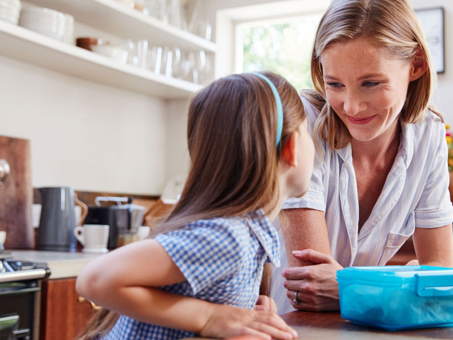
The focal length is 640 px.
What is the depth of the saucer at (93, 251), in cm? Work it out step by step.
Edge pixels: (82, 250), (108, 251)
Real size ≈ 11.1 cm
Size in the image = √((108 − 82)² + (251 − 250)²) = 26 px
Depth = focal length × real size / size in the image = 640 × 11.1 / 26 = 273.2 cm
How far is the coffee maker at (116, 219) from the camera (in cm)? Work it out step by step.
Edge pixels: (83, 222), (143, 222)
Real size ≈ 26.8 cm
Size in the image = 143 − 83 = 60 px
Depth = focal length × real size / size in the image = 640 × 26.8 / 60 = 285.9 cm
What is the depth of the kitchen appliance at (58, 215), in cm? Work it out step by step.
Edge pixels: (56, 186), (56, 250)
Real size ≈ 27.4 cm
Size in the image = 250 − 186 = 64 px
Depth = focal length × real size / size in the image = 640 × 27.4 / 64 = 274.0 cm
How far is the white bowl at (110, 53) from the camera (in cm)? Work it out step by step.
Edge pixels: (91, 46), (127, 58)
Real size ≈ 17.2 cm
Size in the image = √((127 − 91)² + (58 − 46)²) = 38 px
Depth = focal length × real size / size in the image = 640 × 17.2 / 38 = 289.7 cm
